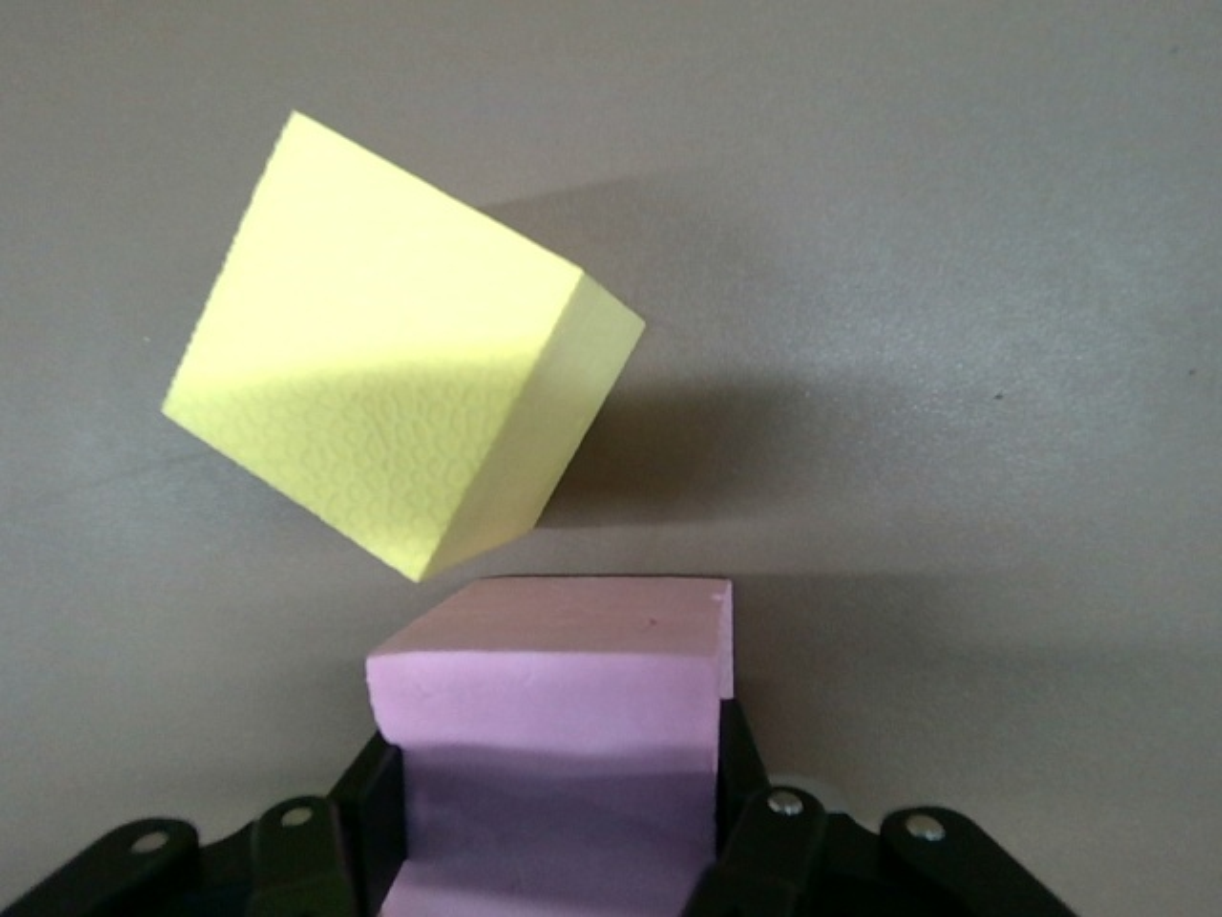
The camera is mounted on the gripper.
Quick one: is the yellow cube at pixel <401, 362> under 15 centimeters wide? Yes.
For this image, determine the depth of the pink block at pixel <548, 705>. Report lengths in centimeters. Approximately 12.8 centimeters.
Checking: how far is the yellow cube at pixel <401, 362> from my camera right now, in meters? Depth: 0.127 meters.
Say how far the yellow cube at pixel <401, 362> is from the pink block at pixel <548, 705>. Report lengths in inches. approx 2.5 inches
